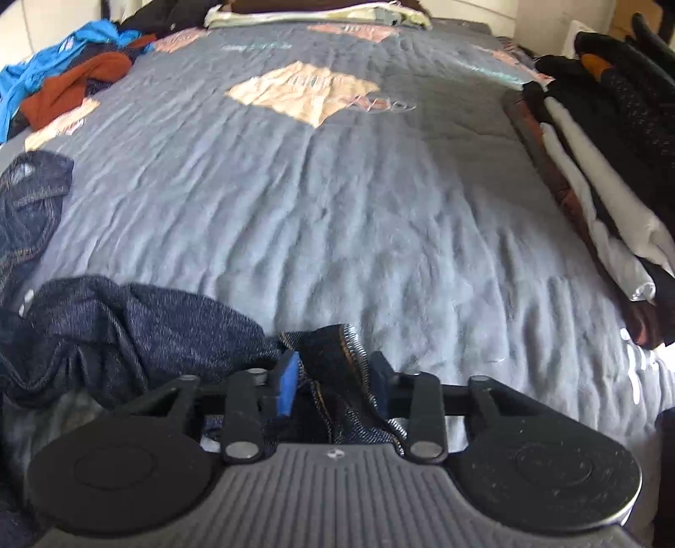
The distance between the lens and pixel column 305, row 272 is 20.6 centimeters.
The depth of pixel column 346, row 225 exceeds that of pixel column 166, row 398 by 15.4 centimeters.
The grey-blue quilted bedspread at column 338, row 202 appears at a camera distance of 24.3 centimeters.
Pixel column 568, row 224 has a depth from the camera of 24.6 centimeters.
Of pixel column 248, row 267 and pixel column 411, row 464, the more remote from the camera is pixel column 248, row 267.
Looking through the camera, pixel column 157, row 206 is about 23.7 centimeters away.
